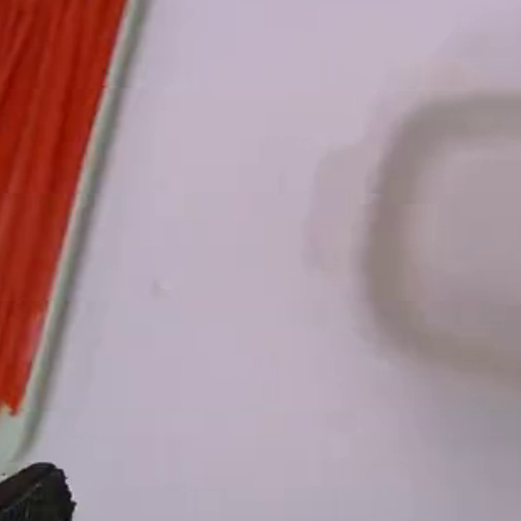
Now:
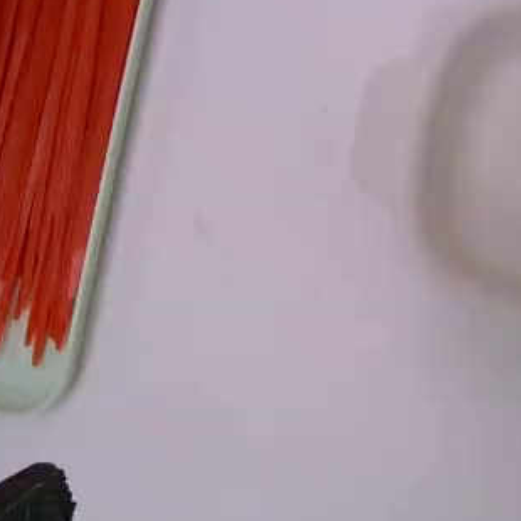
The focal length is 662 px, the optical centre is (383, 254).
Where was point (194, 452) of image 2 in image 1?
[147, 519]
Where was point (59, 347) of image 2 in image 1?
[14, 412]
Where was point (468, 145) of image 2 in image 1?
[414, 221]
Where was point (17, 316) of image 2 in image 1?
out of view
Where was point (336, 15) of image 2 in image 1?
[293, 99]
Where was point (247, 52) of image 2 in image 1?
[209, 131]
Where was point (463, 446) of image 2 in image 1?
[410, 509]
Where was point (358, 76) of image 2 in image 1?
[313, 155]
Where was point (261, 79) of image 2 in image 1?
[221, 157]
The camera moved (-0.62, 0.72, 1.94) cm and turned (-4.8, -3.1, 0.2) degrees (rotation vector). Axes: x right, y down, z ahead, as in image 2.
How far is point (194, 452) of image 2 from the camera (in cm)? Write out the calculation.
Match in image 1: (147, 519)
Lens distortion: small
Corrected for the turn = (147, 519) rotated by (4.8, 3.1, -0.2) degrees = (194, 453)
Parallax in y = 453 - 452 = 1 px, too small to triangulate
Depth by eye ~ 34.0 cm
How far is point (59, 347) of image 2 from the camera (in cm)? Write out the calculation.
Match in image 1: (14, 412)
Lens distortion: small
Corrected for the turn = (14, 412) rotated by (4.8, 3.1, -0.2) degrees = (65, 352)
Parallax in x = 65 - 59 = 6 px, too small to triangulate
Depth by eye ~ 35.2 cm
